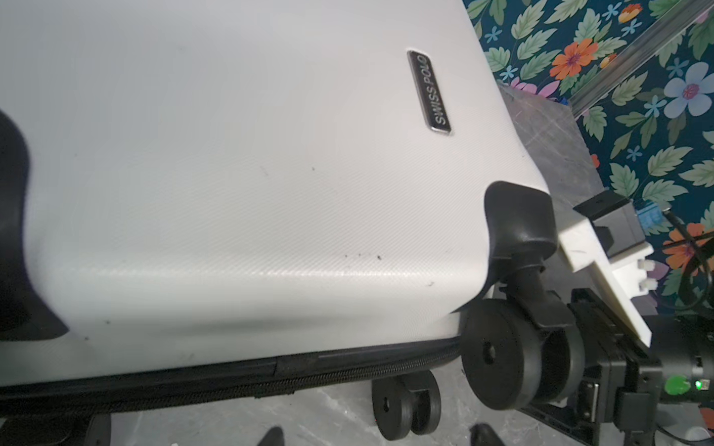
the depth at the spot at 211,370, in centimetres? The camera is 14.5 cm from the spot at 211,370.
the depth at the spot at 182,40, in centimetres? Somewhere near 14.5 cm.
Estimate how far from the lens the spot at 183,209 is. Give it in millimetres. 113 mm, roughly.
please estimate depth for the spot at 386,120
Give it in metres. I'd estimate 0.167 m.
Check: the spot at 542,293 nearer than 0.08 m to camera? Nope.
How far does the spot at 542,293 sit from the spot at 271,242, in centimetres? I'd say 13.9 cm.
